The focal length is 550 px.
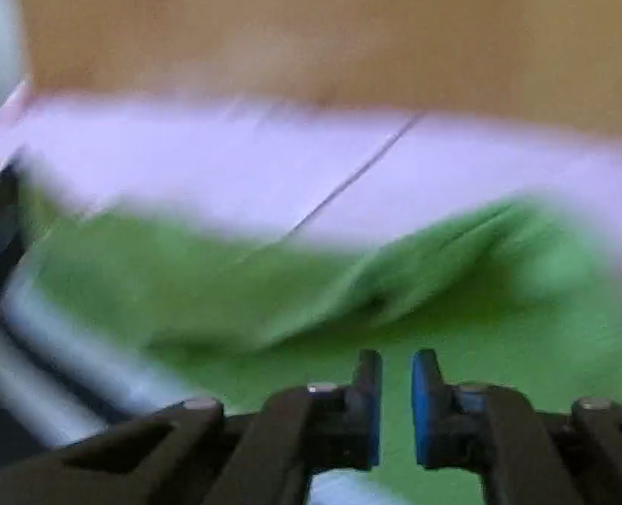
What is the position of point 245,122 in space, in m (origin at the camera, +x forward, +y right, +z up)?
(0.464, -0.057, 0.110)

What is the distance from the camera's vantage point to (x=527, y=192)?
32.3 cm

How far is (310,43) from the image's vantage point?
43.7 centimetres

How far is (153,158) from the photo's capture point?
45.8cm

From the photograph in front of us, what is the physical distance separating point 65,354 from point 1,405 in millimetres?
55

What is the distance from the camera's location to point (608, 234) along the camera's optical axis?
28.1 centimetres

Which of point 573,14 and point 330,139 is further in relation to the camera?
point 330,139

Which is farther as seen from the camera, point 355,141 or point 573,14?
point 355,141

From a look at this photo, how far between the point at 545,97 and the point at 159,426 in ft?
1.145

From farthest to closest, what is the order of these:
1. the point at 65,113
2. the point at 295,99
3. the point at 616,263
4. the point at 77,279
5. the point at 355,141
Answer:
1. the point at 65,113
2. the point at 295,99
3. the point at 355,141
4. the point at 77,279
5. the point at 616,263

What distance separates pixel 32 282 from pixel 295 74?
278 millimetres

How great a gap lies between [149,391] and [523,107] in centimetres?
30.5

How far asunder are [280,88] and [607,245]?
0.324 meters

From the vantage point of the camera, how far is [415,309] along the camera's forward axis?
0.882ft

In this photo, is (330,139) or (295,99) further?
(295,99)

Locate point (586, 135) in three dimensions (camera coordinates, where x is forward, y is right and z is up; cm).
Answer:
(34.5, 18.9, 8.1)

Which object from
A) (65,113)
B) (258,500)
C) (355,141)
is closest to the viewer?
(258,500)

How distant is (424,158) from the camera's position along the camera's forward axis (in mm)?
371

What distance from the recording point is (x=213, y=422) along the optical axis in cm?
8.7

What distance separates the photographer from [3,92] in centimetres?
76.4

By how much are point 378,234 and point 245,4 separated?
0.829ft

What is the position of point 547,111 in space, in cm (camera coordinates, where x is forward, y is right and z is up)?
(35.3, 16.3, 9.9)

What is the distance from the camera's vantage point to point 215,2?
0.459 metres
